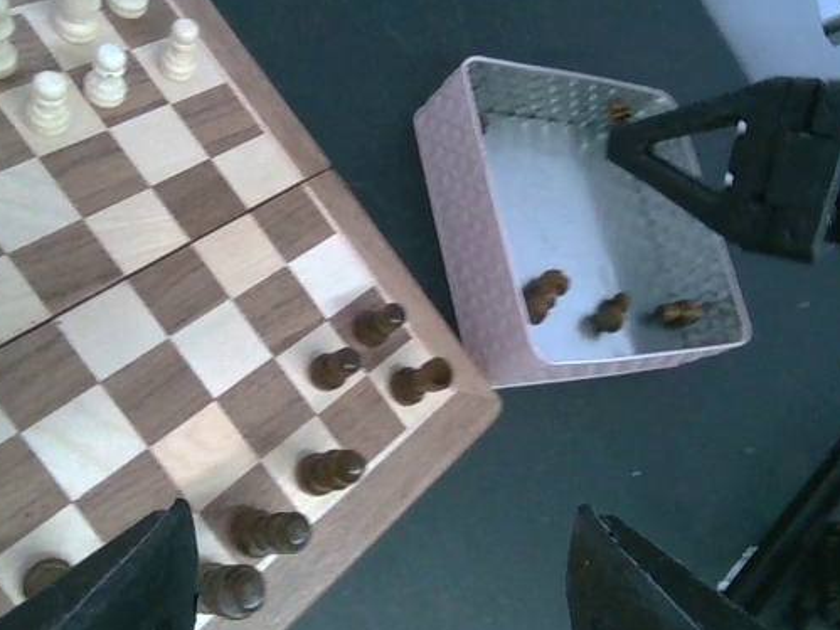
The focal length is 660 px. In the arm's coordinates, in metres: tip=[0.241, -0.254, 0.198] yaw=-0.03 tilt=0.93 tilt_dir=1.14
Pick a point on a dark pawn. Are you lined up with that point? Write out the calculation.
Dark pawn: pixel (231, 588)
Where the gripper would land if lowered vertically: (168, 568)
Gap right in the picture ≈ 0.010 m
Gap up in the picture ≈ -0.007 m
Picture right, in the arm's axes = (cos(yaw), sin(yaw)) = (cos(-0.03), sin(-0.03)) = (1.000, -0.030)
Picture up, in the arm's axes = (-sin(yaw), cos(yaw)) = (0.030, 1.000)
Move = gap right × picture right + gap up × picture up = 0.010 × (1.000, -0.030) + (-0.007) × (0.030, 1.000) = (0.010, -0.007) m
Target = tip + move = (0.241, -0.254) + (0.010, -0.007) = (0.251, -0.261) m
Length of the move = √(0.010² + (-0.007)²) = 0.012 m
Lined up (within 0.02 m)? 0.012 < 0.02, so yes
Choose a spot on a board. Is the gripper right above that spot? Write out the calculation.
Board: pixel (85, 322)
Where the gripper would land if lowered vertically: (168, 568)
Gap right in the picture ≈ -0.042 m
Gap up in the picture ≈ 0.084 m
Picture right, in the arm's axes = (cos(yaw), sin(yaw)) = (cos(-0.03), sin(-0.03)) = (1.000, -0.030)
Picture up, in the arm's axes = (-sin(yaw), cos(yaw)) = (0.030, 1.000)
Move = gap right × picture right + gap up × picture up = -0.042 × (1.000, -0.030) + 0.084 × (0.030, 1.000) = (-0.039, 0.085) m
Target = tip + move = (0.241, -0.254) + (-0.039, 0.085) = (0.202, -0.169) m
Length of the move = √((-0.039)² + 0.085²) = 0.094 m
Lined up (within 0.02 m)? 0.094 ≥ 0.02, so no
